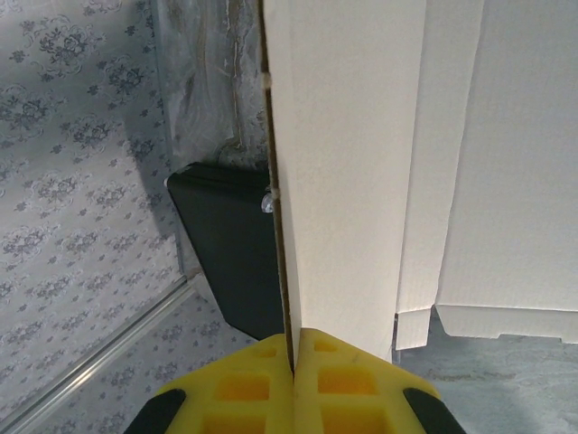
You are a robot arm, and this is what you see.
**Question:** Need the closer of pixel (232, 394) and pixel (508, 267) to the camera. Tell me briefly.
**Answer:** Between pixel (508, 267) and pixel (232, 394), the nearer to the camera turns out to be pixel (232, 394).

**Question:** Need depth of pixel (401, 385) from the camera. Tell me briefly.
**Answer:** Relative to the camera, pixel (401, 385) sits at a depth of 0.065 m.

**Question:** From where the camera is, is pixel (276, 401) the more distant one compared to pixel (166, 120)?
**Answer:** no

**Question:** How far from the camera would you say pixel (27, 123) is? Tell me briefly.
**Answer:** The estimated depth of pixel (27, 123) from the camera is 0.396 m.

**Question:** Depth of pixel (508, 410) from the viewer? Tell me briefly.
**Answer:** The depth of pixel (508, 410) is 0.406 m.

